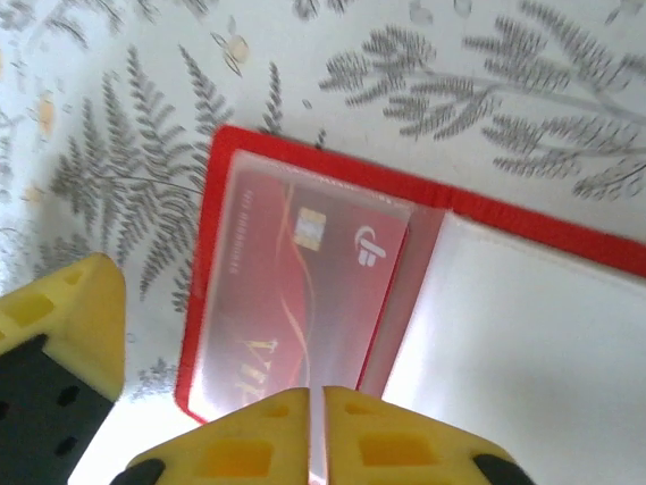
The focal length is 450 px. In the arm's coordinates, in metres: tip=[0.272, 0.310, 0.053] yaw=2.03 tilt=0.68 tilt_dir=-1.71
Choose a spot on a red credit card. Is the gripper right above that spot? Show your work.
Red credit card: pixel (309, 253)
Where the gripper would land: (382, 361)
Gap right in the image ≈ -0.020 m
Gap up in the image ≈ 0.029 m
Image right, in the arm's axes = (cos(yaw), sin(yaw)) = (cos(2.03), sin(2.03)) = (-0.443, 0.896)
Image up, in the arm's axes = (-sin(yaw), cos(yaw)) = (-0.896, -0.443)
Move = gap right × image right + gap up × image up = -0.020 × (-0.443, 0.896) + 0.029 × (-0.896, -0.443) = (-0.017, -0.031) m
New position = tip + move = (0.272, 0.310) + (-0.017, -0.031) = (0.255, 0.279) m
Distance to move = √((-0.017)² + (-0.031)²) = 0.035 m
Lined up (within 0.02 m)? 0.035 ≥ 0.02, so no
